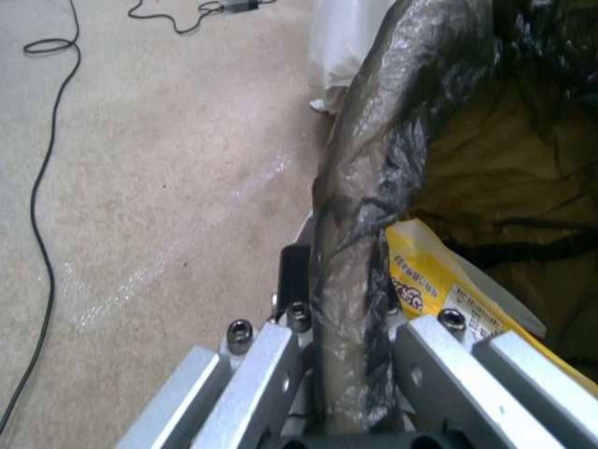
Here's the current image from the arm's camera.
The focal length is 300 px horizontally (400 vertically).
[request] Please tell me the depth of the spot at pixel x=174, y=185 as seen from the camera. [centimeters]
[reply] 67.3 centimeters
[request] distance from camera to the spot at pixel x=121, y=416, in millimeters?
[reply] 419 millimeters
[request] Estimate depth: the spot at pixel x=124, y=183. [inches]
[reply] 26.0 inches
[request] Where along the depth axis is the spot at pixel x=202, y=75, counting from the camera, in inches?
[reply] 37.4 inches
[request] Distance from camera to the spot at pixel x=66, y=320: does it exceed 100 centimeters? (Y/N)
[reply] N
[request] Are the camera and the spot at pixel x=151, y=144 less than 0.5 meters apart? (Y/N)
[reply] N
